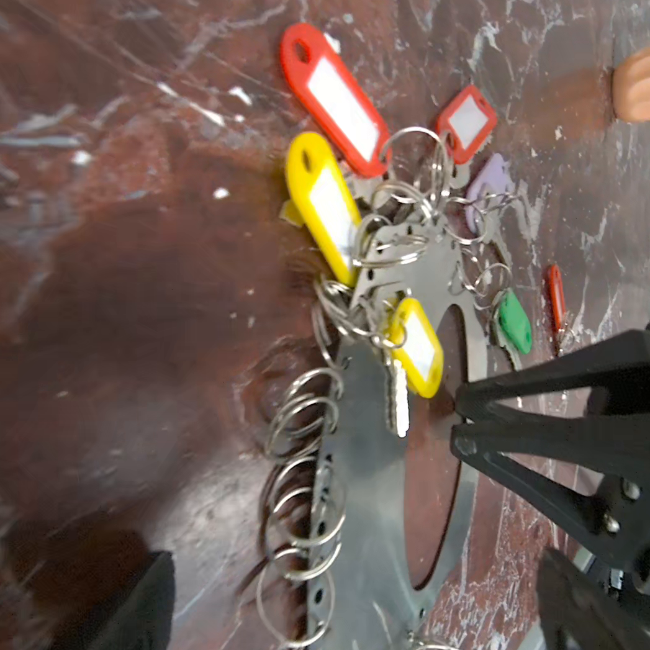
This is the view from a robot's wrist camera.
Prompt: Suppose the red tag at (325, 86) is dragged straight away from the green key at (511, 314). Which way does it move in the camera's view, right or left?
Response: left

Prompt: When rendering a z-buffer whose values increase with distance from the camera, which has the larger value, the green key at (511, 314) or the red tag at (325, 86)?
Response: the green key

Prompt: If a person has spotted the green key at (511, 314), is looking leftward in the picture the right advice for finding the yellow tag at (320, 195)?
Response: yes

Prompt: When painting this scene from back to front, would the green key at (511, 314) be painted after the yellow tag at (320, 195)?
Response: no

